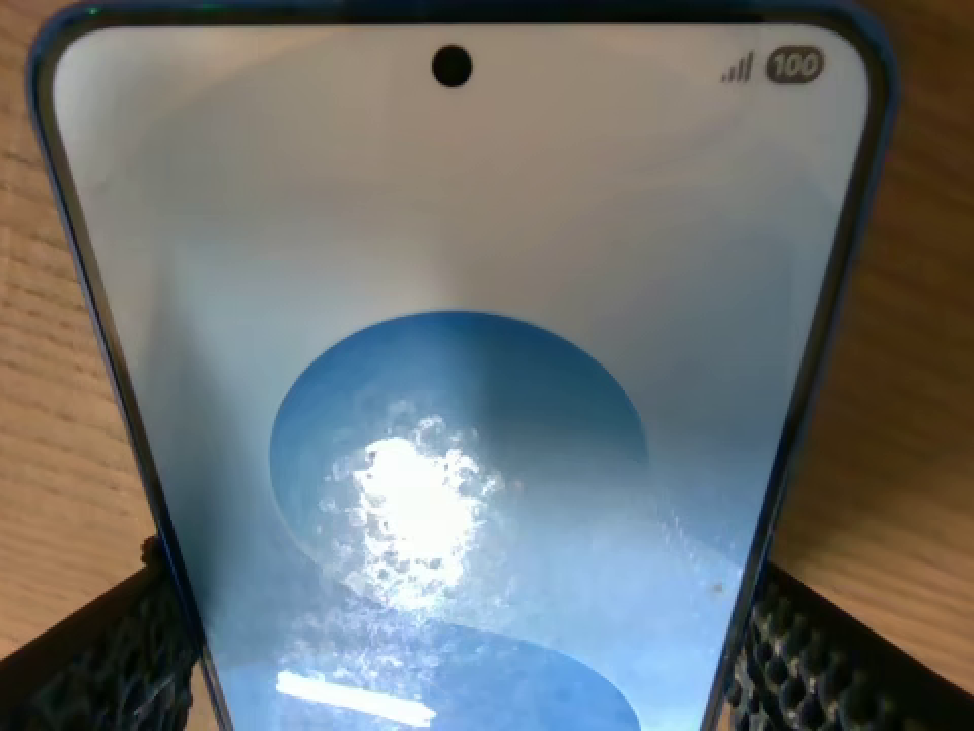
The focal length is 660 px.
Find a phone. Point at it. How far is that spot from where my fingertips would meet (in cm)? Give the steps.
Where the fingertips would meet: pixel (461, 600), depth ≈ 9.5 cm
Phone: pixel (465, 224), depth ≈ 6.5 cm
Forward = object depth − fingertip depth = 6.5 − 9.5 = -3.0 cm
Right of the fingertips ≈ 0.1 cm
Down from the fingertips ≈ -4.8 cm
Distance = √(forward² + right² + down²) = √((-3.0)² + 0.1² + (-4.8)²) = 5.7 cm
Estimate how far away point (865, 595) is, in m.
0.097
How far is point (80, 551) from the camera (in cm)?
10.4
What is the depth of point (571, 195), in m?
0.063
